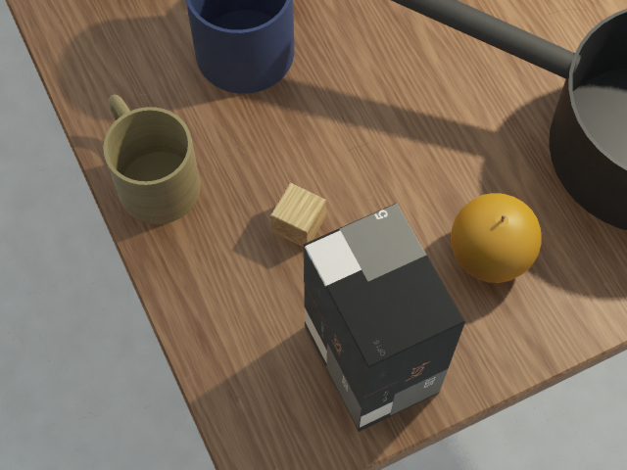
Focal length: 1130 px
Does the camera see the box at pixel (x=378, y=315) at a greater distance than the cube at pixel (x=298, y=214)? no
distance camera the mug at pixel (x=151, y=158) 97.7 cm
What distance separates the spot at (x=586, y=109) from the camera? 99.7 cm
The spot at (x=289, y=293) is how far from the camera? 93.1 cm
